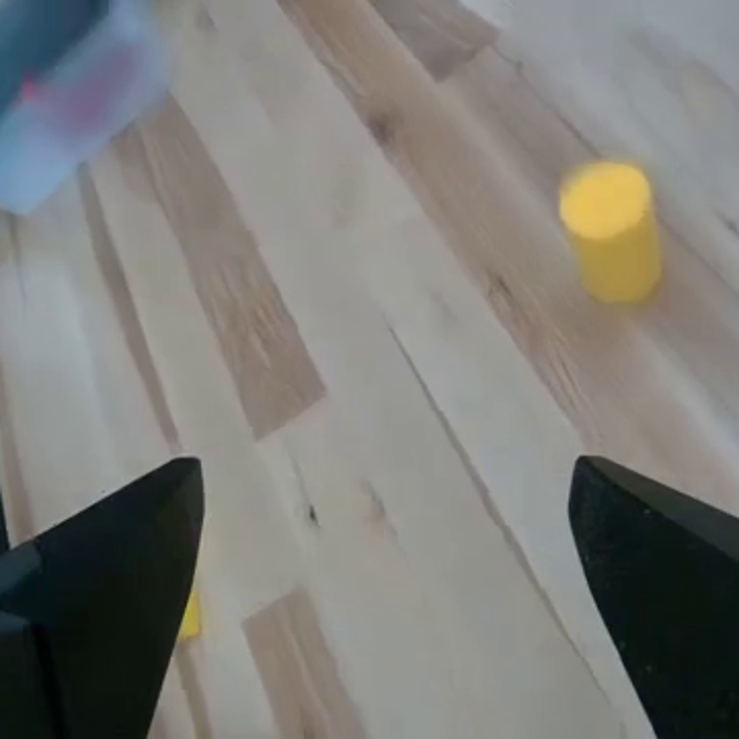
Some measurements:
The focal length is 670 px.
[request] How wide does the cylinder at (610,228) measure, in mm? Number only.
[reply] 31
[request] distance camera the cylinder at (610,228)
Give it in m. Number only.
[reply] 0.22
